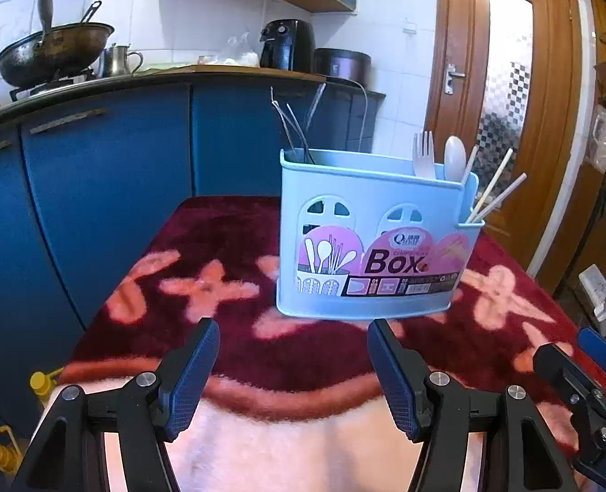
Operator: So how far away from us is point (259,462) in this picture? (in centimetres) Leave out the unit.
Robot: 12.9
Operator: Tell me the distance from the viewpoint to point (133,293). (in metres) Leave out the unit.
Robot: 0.250
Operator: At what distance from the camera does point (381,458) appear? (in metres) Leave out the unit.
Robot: 0.134
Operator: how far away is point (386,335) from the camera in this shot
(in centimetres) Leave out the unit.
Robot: 9.6
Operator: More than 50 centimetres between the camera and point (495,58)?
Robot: Yes
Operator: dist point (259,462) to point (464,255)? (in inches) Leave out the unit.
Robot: 9.5
